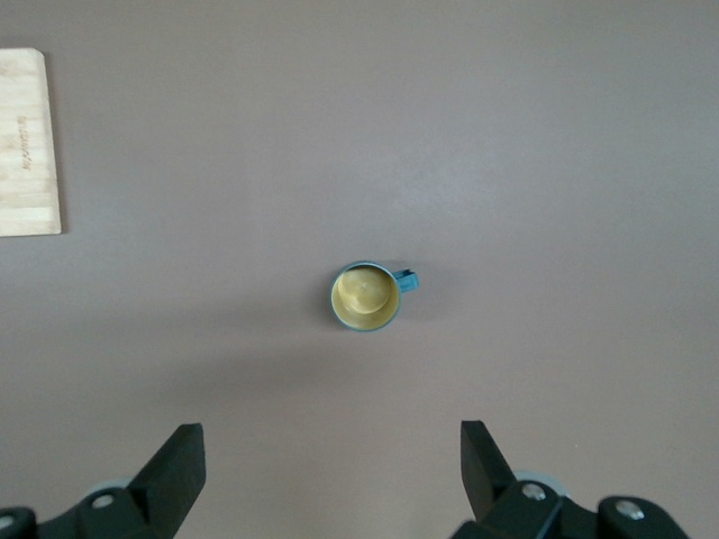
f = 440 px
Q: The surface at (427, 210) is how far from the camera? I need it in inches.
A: 23.1
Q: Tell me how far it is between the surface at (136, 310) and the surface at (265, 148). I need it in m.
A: 0.286
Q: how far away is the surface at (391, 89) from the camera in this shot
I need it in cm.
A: 57.3
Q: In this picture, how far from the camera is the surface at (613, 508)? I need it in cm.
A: 9.7
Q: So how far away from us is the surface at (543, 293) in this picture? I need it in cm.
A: 59.5
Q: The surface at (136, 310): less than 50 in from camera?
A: yes
